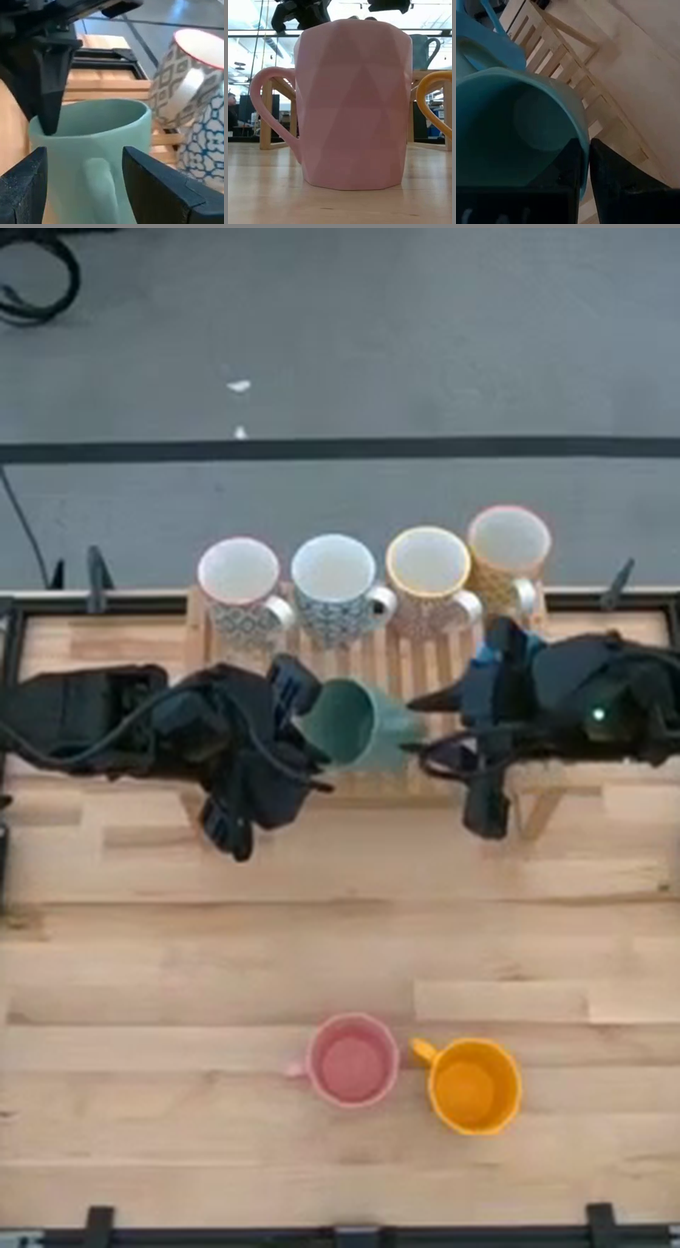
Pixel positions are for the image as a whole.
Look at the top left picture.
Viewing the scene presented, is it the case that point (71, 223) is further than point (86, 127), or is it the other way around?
point (86, 127)

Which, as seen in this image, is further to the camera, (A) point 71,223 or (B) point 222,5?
(B) point 222,5

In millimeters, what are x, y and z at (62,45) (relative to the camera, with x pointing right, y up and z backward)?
(-39, 52, -189)

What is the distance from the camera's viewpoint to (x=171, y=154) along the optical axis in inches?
12.73

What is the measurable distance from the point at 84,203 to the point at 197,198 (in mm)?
97

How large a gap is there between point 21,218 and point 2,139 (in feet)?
1.406

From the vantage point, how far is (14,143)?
0.449 metres

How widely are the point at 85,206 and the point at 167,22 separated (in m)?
3.255

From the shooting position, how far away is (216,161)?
259mm

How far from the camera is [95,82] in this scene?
0.377 metres

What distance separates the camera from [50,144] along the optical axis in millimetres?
150

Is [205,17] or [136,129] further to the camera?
[205,17]

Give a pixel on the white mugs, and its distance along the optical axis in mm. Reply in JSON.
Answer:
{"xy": [195, 65], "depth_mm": 278}

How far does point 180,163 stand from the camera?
30.6 cm

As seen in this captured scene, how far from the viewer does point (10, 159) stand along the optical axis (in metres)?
0.424

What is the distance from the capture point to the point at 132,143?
15.4 centimetres

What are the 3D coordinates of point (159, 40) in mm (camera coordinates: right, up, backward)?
(487, 758, -2767)

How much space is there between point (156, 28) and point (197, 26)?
2.101ft
